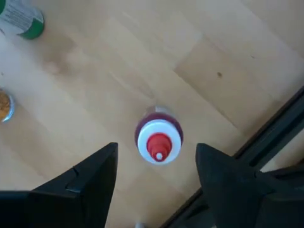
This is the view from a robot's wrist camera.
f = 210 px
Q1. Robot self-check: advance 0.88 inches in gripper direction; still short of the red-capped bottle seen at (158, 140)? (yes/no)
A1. no

